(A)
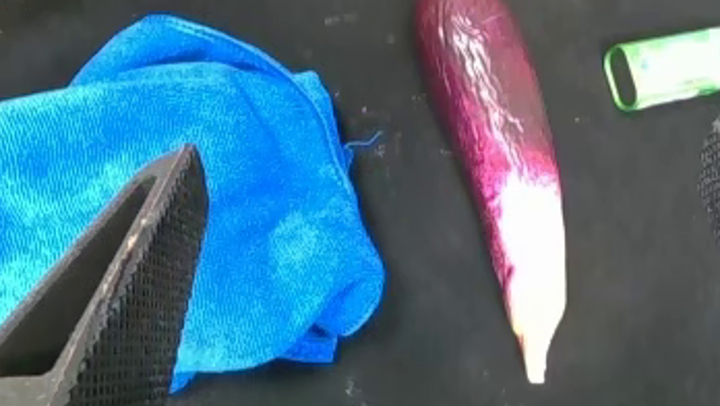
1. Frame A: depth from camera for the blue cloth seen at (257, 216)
237 millimeters.
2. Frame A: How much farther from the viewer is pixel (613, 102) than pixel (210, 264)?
91 millimeters.
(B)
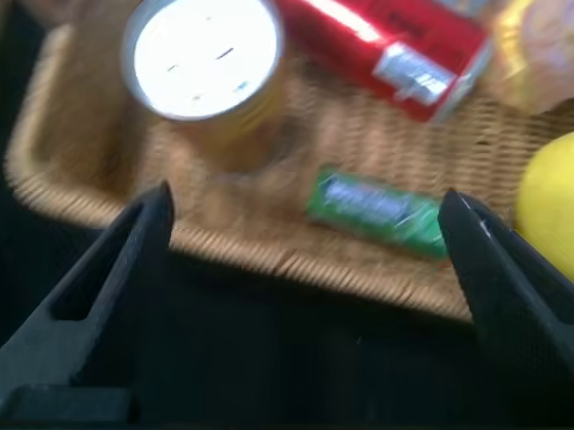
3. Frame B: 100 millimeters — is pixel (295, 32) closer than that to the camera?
No.
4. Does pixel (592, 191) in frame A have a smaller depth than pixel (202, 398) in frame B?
No.
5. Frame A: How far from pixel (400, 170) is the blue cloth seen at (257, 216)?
75 millimeters.
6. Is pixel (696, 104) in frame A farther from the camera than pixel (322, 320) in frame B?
Yes.
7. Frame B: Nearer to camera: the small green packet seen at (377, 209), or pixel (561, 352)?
Pixel (561, 352).
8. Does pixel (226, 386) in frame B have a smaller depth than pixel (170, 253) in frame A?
No.
